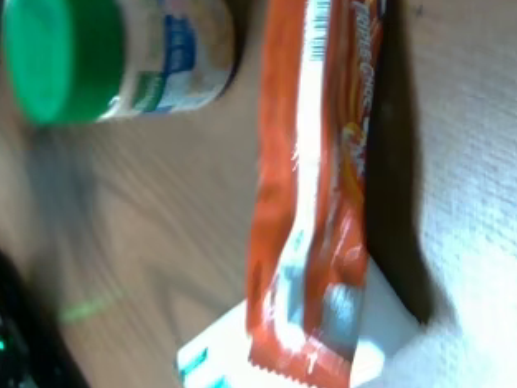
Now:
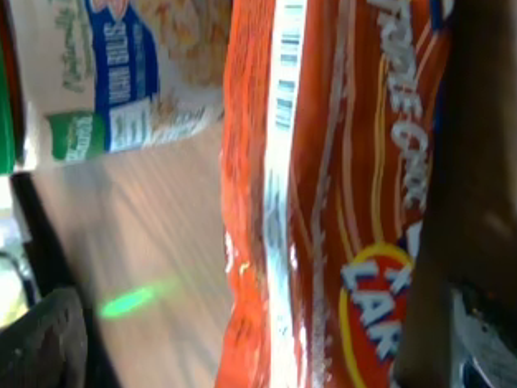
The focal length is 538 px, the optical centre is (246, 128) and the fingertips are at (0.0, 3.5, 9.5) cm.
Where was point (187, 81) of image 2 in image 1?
[210, 64]
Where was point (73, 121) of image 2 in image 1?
[152, 78]
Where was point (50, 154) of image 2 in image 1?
[131, 103]
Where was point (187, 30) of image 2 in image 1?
[211, 34]
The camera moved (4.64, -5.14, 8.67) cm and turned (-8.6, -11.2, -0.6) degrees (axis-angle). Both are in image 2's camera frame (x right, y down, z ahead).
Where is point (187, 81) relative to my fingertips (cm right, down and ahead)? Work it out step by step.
In image 1: (210, 64)
Lens distortion: small
Corrected for the turn = (210, 64) rotated by (8.6, 11.2, 0.6) degrees = (317, -21)
Disparity in x = 317 - 187 = 130 px
Pixels from centre = 317 - 246 = 71 px
Depth = (focal length × move right - pixels from centre × move ahead) / disparity = (538 × 4.64 - 71 × 8.67) / 130 = (2496.32 - 615.57) / 130 = 1880.75 / 130 = 14.5 cm
Right of the camera = (x - centre x) × depth / focal length = (187 - 246) × 14.5 / 538 = -1.6 cm
Down from the camera = (y - centre y) × depth / focal length = (81 - 128) × 14.5 / 538 = -1.3 cm
From the fingertips = (right, down, depth) - fingertips = (-1.6, -1.3, 14.5) - (0.0, 3.5, 9.5) = (-1.6, -4.8, 5.0) cm
Between the fingers? no
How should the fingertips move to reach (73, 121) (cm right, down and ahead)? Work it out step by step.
In image 1: (152, 78)
Lens distortion: small
Corrected for the turn = (152, 78) rotated by (8.6, 11.2, 0.6) degrees = (258, -5)
Disparity in x = 258 - 73 = 185 px
Pixels from centre = 258 - 246 = 12 px
Depth = (focal length × move right - pixels from centre × move ahead) / disparity = (538 × 4.64 - 12 × 8.67) / 185 = (2496.32 - 104.04) / 185 = 2392.28 / 185 = 12.9 cm
Right of the camera = (x - centre x) × depth / focal length = (73 - 246) × 12.9 / 538 = -4.1 cm
Down from the camera = (y - centre y) × depth / focal length = (121 - 128) × 12.9 / 538 = -0.2 cm
From the fingertips = (right, down, depth) - fingertips = (-4.1, -0.2, 12.9) - (0.0, 3.5, 9.5) = (-4.1, -3.7, 3.4) cm
Between the fingers? no
